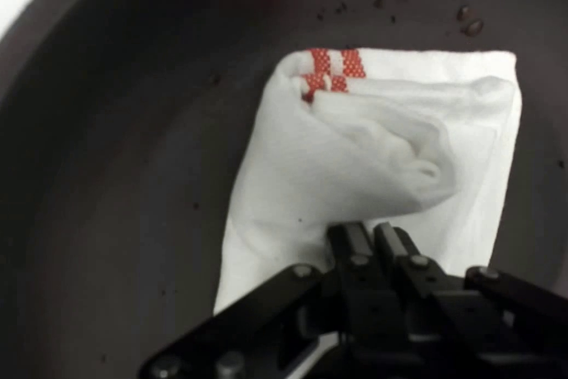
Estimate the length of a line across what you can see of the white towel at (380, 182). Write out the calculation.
True span ≈ 11.7 cm
Endpoints: (235, 179), (506, 185)
Apparent span = √((506 − 235)² + (185 − 179)²) = 271 px
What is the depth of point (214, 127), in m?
0.164
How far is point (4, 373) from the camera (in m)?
0.151
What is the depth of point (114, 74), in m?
0.140
